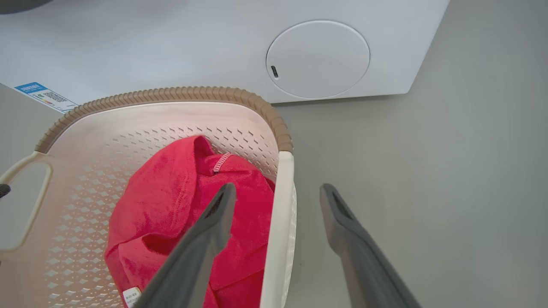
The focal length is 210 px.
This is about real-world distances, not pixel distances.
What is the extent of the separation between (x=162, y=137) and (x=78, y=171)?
99mm

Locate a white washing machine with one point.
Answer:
(171,51)

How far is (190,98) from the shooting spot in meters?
0.17

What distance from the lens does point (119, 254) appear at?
0.588 feet

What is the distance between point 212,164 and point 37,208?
0.17 metres

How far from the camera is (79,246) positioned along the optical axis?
8.57 inches

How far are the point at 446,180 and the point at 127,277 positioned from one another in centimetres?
33.2

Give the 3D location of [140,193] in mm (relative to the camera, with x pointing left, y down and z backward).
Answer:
(133, 40, -210)

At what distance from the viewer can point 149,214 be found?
200mm

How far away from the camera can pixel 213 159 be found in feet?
0.70

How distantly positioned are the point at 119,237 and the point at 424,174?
1.054 ft

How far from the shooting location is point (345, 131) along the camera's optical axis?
0.26 m

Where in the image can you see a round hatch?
(318, 59)

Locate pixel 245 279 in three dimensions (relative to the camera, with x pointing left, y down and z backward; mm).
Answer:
(25, 120, -199)

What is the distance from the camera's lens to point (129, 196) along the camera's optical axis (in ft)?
0.69

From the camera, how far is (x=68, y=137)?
7.97 inches
